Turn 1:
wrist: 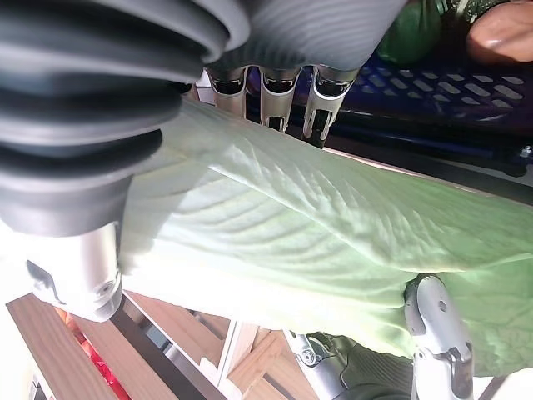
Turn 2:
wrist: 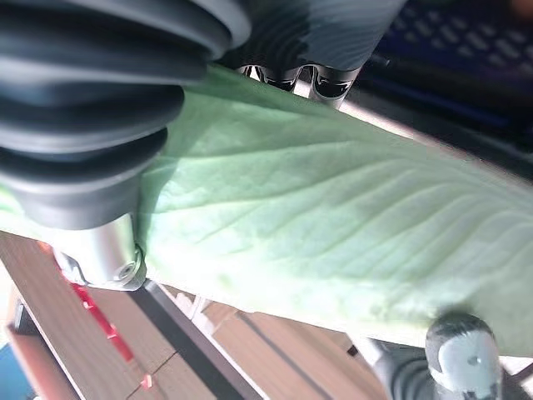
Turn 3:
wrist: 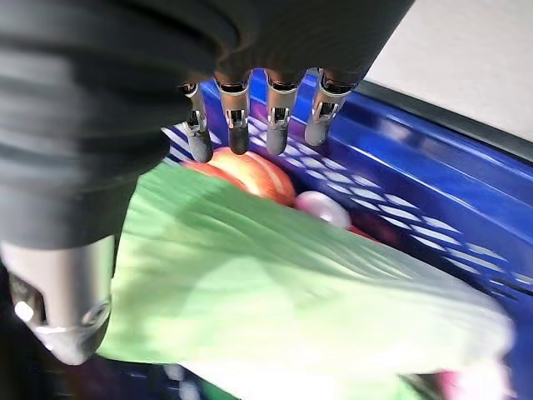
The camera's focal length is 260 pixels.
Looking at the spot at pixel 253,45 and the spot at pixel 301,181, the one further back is the spot at pixel 301,181.
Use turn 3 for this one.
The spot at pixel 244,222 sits 16.7 centimeters from the camera.
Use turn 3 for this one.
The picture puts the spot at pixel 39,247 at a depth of 5.5 centimeters.
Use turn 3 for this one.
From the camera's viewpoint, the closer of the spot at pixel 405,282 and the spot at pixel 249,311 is the spot at pixel 249,311.
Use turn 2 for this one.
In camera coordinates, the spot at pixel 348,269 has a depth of 8.9 centimeters.
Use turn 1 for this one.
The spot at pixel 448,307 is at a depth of 10.2 centimeters.
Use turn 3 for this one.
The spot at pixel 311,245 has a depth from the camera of 17.3 centimeters.
